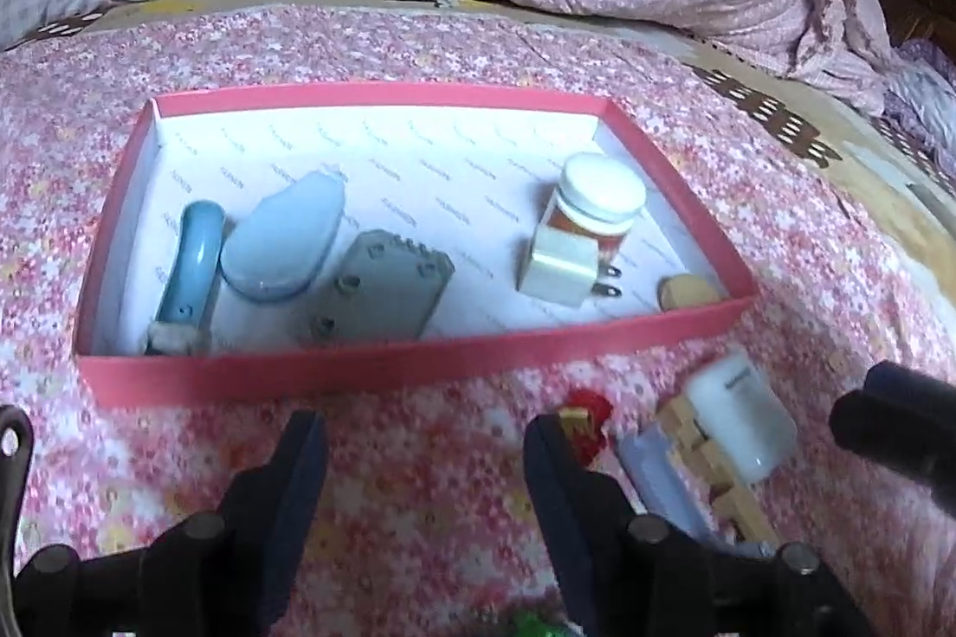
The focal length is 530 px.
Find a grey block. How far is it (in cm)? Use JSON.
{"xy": [379, 292], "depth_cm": 21.2}
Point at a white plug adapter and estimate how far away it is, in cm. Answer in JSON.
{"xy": [561, 261], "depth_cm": 21.0}
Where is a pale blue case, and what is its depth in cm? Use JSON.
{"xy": [284, 240], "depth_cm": 21.1}
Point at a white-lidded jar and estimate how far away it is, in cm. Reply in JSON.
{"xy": [596, 201], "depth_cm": 21.6}
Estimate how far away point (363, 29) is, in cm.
45.3
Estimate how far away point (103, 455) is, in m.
0.152
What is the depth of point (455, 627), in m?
0.135
